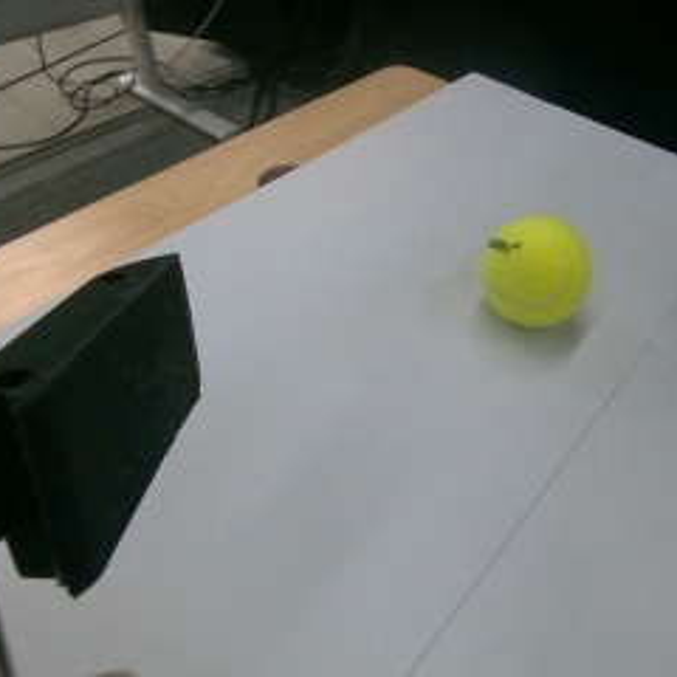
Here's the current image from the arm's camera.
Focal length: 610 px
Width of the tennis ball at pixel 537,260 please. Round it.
Roughly 0.06 m
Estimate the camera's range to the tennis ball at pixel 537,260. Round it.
Roughly 0.34 m
